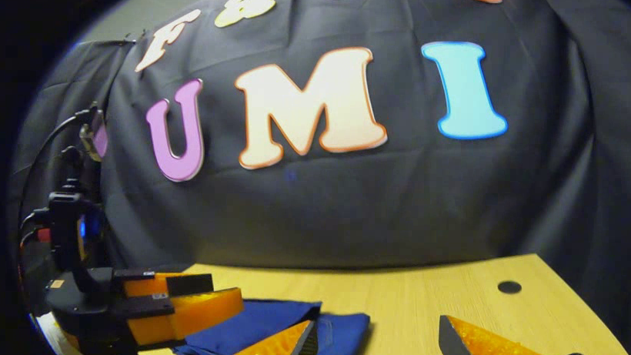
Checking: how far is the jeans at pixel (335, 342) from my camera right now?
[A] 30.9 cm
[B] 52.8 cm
[A]
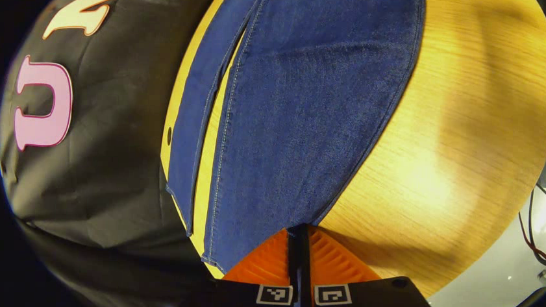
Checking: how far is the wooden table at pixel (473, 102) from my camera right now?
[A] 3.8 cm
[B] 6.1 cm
[B]
